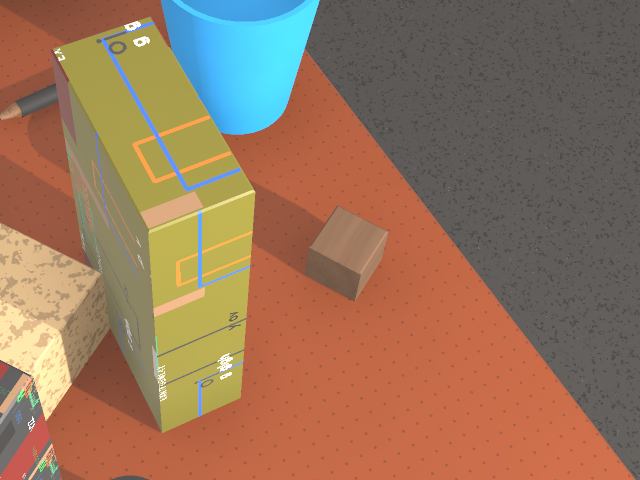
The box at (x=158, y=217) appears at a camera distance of 42.0cm.
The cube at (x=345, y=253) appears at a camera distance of 59.9cm.
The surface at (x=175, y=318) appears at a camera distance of 48.1cm.
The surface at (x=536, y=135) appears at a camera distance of 153.9cm.
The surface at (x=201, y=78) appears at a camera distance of 62.4cm.
